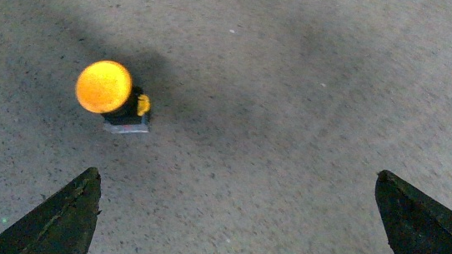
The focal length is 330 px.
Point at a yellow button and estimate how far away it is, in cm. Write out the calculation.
Location: (104, 83)
Endpoints: (76, 87), (131, 87)
Size in pixels = 131 − 76 = 55 px
Physical size ≈ 3.9 cm
Depth = focal length × physical size / size in pixels = 330 × 3.9 / 55 = 23.4 cm
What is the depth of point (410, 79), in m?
0.293
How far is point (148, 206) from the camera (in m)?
0.264
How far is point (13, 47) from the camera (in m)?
0.327
